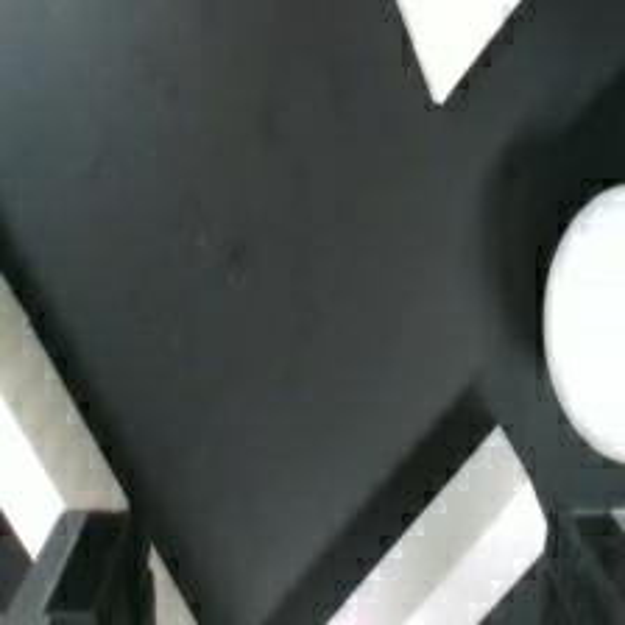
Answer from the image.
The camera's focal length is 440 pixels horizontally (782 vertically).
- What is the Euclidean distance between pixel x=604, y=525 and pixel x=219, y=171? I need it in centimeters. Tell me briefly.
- distance from pixel x=604, y=525 to pixel x=219, y=171 is roughly 15.4 cm
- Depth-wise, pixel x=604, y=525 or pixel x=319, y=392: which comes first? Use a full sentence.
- Of pixel x=604, y=525 and pixel x=319, y=392, nearest the camera position is pixel x=604, y=525.
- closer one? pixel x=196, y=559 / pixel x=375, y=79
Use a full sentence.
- In the depth comparison of pixel x=196, y=559 and pixel x=375, y=79, the closer one is pixel x=375, y=79.
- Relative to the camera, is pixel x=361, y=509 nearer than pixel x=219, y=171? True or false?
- false
